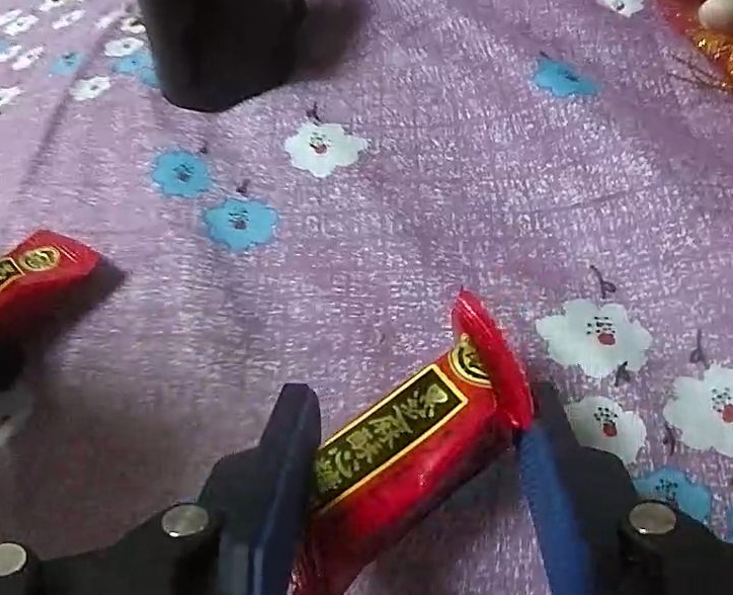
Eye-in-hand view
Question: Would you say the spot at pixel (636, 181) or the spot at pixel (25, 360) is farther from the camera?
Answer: The spot at pixel (25, 360).

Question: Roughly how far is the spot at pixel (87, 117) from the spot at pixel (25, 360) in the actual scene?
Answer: 11.0 centimeters.

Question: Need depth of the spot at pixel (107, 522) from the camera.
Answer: 14.3 centimeters.

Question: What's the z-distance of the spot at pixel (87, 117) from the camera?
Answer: 23.2 centimeters.

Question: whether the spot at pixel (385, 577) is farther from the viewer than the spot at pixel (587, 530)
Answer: Yes.

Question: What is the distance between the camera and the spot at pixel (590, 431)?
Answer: 13.6 centimeters.

